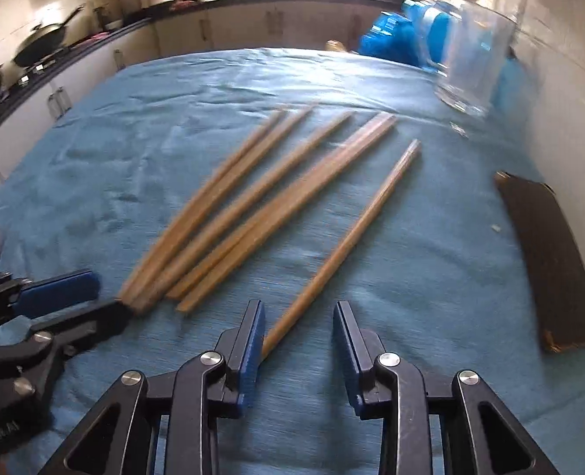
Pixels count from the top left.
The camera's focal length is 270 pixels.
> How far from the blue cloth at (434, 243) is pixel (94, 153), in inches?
Approximately 12.7 in.
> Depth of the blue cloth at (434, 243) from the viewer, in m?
It's roughly 0.152 m from the lens.
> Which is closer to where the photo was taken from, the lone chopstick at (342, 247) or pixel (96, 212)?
Closer: the lone chopstick at (342, 247)
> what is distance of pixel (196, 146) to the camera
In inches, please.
Pixel (196, 146) sits about 8.2 in away.
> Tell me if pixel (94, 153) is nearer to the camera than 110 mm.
no
